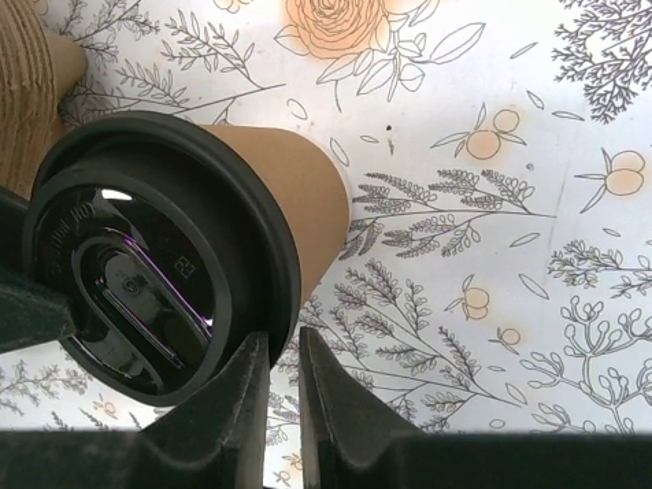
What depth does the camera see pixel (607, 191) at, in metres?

Pixel (607, 191) sits about 0.192 meters away.

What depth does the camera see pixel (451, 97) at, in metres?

Pixel (451, 97) sits about 0.201 meters away.

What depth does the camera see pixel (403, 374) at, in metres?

Pixel (403, 374) sits about 0.241 meters away.

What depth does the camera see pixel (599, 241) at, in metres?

Pixel (599, 241) sits about 0.197 meters away.

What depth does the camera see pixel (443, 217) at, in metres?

Pixel (443, 217) sits about 0.215 meters away.

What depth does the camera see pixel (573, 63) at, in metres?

Pixel (573, 63) sits about 0.185 meters away.

